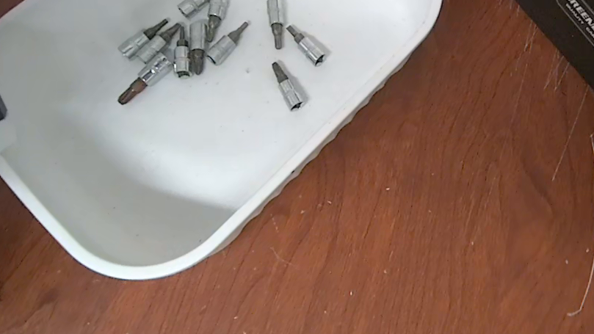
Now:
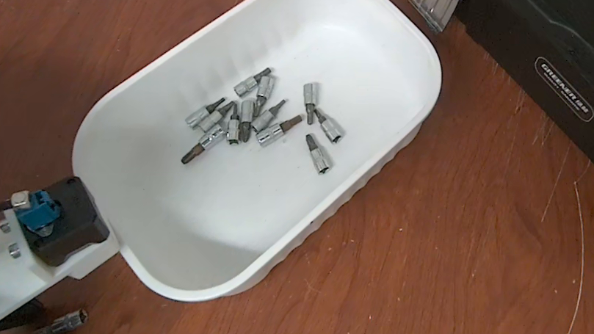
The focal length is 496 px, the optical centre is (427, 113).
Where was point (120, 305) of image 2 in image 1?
[39, 280]
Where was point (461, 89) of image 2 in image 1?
[461, 20]
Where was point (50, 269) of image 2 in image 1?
moved
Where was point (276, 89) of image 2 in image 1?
[232, 7]
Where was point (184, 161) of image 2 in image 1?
[122, 101]
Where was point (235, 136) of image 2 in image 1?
[185, 68]
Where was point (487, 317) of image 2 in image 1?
[488, 292]
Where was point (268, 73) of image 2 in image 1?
out of view
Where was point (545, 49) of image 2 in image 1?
out of view
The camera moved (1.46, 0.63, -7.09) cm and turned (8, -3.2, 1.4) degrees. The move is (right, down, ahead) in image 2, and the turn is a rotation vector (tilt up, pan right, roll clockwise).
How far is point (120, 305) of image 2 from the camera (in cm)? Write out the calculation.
In image 1: (39, 280)
Lens distortion: small, but non-square pixels can throw off triangulation
Estimated depth ≈ 34.7 cm
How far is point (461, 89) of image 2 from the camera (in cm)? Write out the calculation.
In image 1: (461, 20)
Lens distortion: small
With the camera's turn undone = (461, 20) rotated by (-8, 3.2, -1.4) degrees = (487, 89)
Parallax in x = 487 - 461 = 26 px
Pixels from centre = 487 - 427 = 60 px
Depth = (focal length × move right - pixels from centre × move ahead) / parallax = (496 × 1.46 - 60 × (-7.09)) / 26 = (724.16 - (-425.4)) / 26 = 1149.56 / 26 = 44.2 cm
